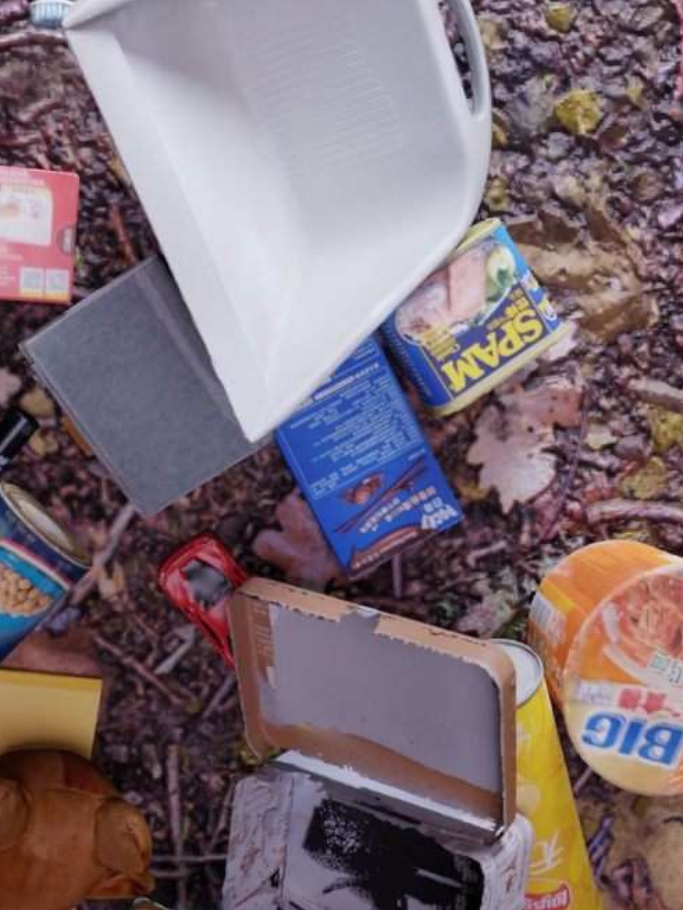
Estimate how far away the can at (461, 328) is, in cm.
78.8
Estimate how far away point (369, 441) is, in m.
0.789
